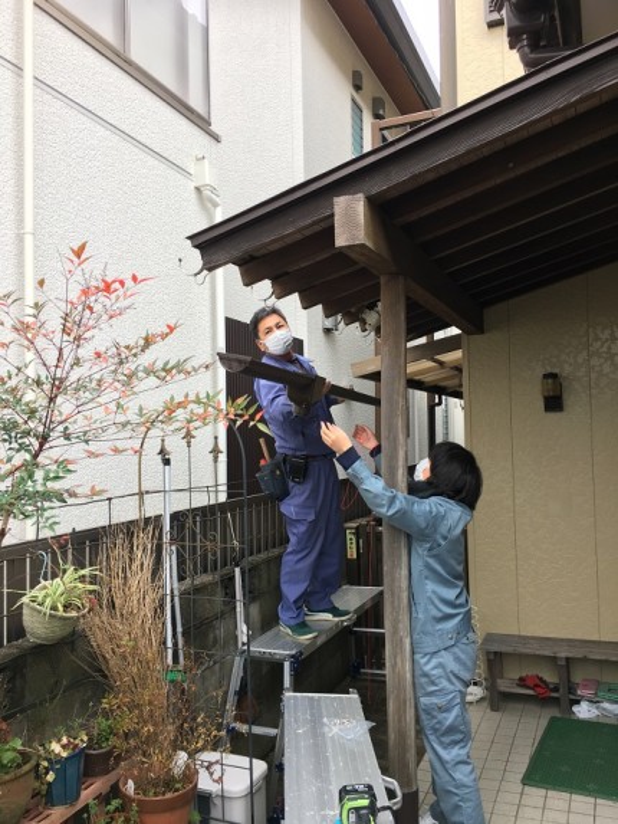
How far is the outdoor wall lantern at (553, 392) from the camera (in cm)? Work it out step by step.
Edges: (550, 371), (553, 413)
Physical span ≈ 32.1 cm
Span in the image = √((553 − 550)² + (413 − 371)²) = 42 px
Focal length ≈ 680 px
Distance from the camera = focal length × physical span / span in the image = 680 × 32.1 / 42 = 519.7 cm
